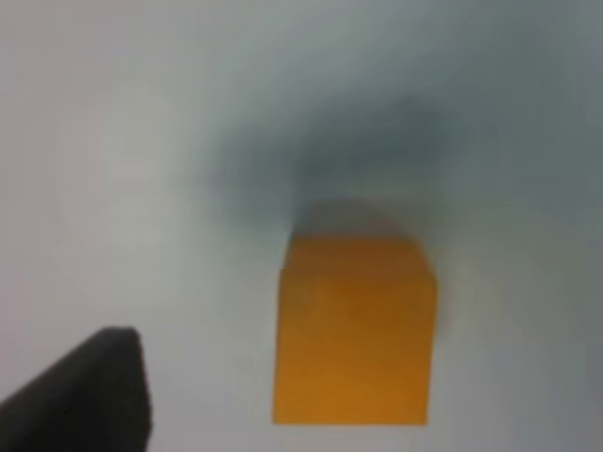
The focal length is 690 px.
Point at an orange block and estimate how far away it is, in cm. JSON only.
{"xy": [355, 325], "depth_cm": 17.0}
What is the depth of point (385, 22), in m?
0.198
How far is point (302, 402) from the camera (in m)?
0.171
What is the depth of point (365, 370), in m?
0.172
